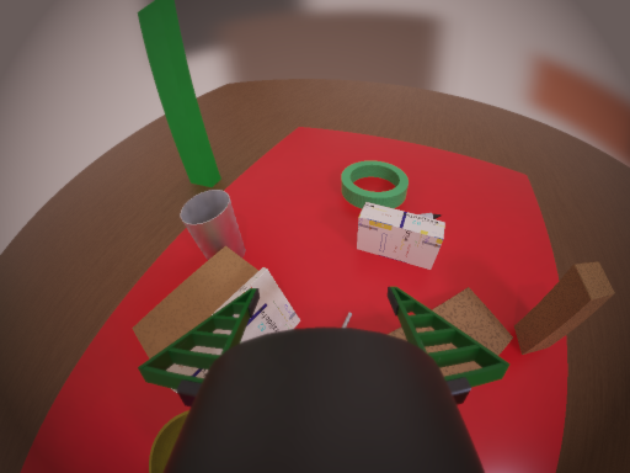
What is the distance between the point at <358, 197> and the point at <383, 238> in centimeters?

9.3 cm

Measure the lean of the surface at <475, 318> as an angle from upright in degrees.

75°

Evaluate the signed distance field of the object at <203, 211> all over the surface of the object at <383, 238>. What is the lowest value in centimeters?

13.8 cm

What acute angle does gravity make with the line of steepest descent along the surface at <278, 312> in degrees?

22°

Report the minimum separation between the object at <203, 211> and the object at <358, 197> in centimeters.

16.1 cm

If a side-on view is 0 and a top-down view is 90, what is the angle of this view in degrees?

46°

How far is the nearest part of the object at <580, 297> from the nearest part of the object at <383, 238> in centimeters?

12.3 cm

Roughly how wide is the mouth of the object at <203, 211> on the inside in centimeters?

5.8 cm

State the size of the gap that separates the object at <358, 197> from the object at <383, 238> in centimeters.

4.8 cm

